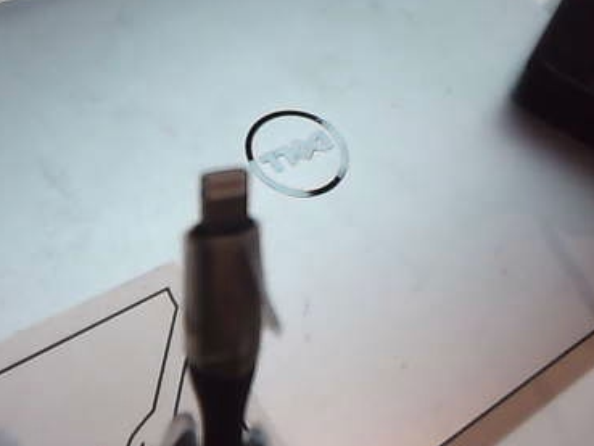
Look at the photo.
the spot at pixel (371, 231) camera distance (inches): 10.6
the spot at pixel (377, 247) depth estimate (inches): 10.5
the spot at pixel (348, 2) to the spot at pixel (377, 247) dist (inches): 5.0
the spot at pixel (348, 2) z distance from camera (inches): 13.0
